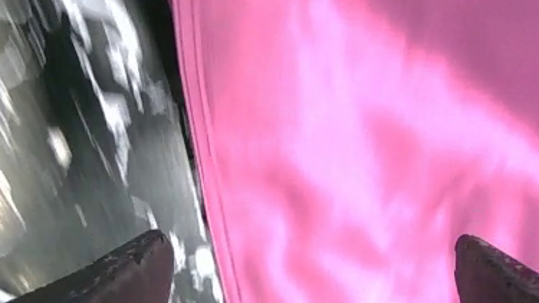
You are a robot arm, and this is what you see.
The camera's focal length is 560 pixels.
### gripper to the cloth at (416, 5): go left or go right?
Right

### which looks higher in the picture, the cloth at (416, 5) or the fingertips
The cloth at (416, 5)

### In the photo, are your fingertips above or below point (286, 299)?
Above

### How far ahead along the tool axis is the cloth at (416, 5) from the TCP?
0.109 meters

